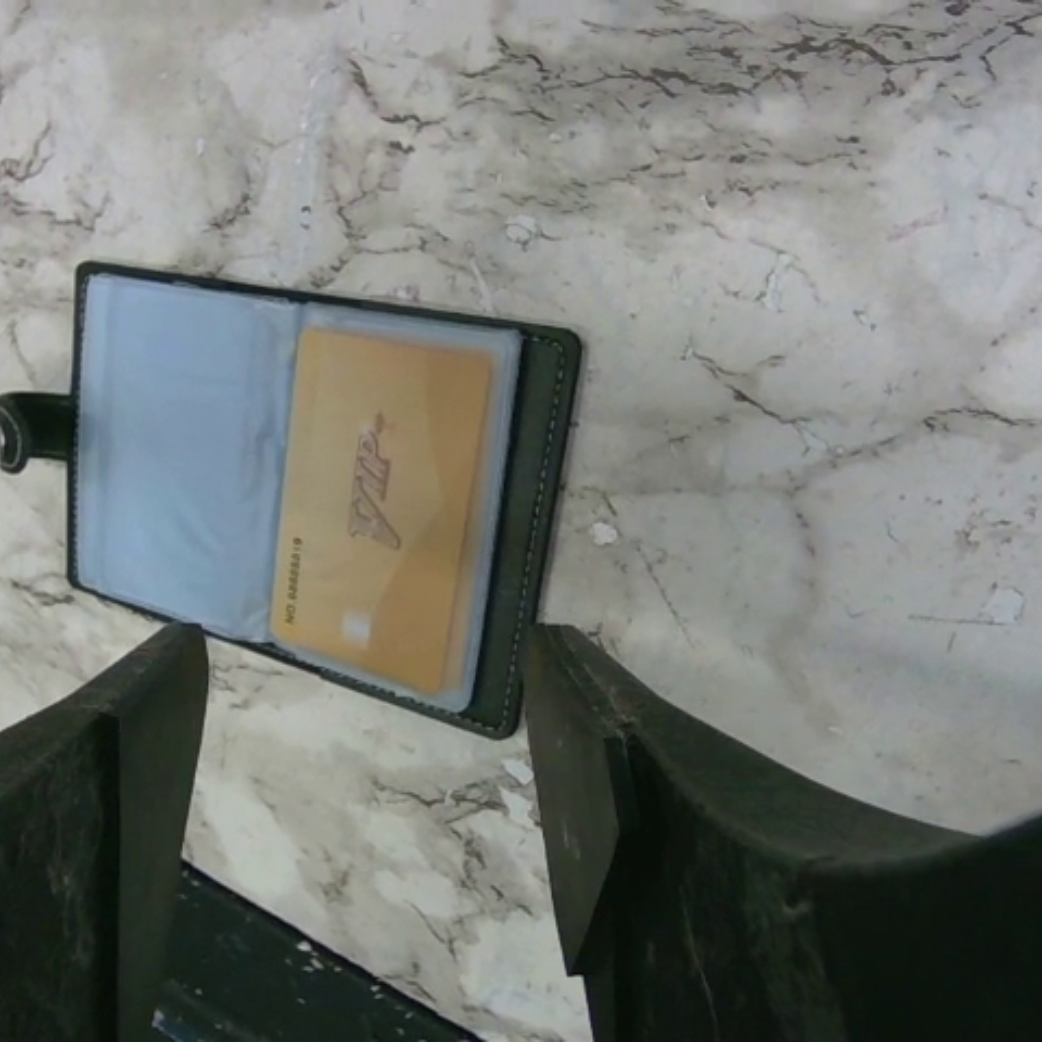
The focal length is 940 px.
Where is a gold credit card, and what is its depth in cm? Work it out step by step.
Location: (387, 422)
Edge pixels: (365, 671), (400, 341)
Apparent size = √((400 - 365)² + (671 - 341)²) = 332 px
Actual size ≈ 8.7 cm
Distance = focal length × actual size / apparent size = 940 × 8.7 / 332 = 24.6 cm
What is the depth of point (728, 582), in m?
0.21
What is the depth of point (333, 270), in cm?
24.6
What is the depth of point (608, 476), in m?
0.22
